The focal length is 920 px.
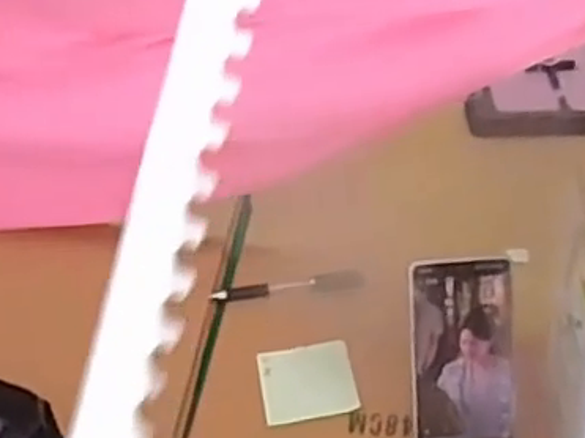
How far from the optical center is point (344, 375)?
76.4 centimetres

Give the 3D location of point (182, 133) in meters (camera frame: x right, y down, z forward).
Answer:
(-0.044, -0.035, 0.378)

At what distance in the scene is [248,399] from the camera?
0.756 metres

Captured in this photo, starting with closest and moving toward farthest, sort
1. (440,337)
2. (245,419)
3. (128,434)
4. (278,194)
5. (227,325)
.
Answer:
(128,434), (440,337), (245,419), (227,325), (278,194)

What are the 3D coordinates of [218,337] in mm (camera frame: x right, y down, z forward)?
(-64, 104, 809)

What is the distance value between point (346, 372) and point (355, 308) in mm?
71

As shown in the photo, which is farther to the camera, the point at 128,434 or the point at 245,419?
the point at 245,419

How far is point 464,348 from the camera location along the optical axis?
0.674 meters

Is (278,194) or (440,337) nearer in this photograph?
(440,337)

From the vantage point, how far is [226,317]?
82.4 centimetres

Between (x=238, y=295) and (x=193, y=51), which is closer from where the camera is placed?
(x=193, y=51)

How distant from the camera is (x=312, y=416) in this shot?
0.742 metres

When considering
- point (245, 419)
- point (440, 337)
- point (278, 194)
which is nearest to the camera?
point (440, 337)

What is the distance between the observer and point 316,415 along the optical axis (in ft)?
2.436

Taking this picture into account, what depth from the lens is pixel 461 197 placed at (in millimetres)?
857

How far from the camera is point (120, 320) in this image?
1.200 ft

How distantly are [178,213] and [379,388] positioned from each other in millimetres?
421

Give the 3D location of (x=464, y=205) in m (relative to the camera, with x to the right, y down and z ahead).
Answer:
(0.163, -0.013, 0.859)

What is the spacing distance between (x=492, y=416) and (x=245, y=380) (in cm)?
21.1

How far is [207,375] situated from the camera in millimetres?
780

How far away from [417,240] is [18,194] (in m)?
0.389

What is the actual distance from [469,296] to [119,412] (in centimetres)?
36.5

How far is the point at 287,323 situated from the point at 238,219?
140 millimetres
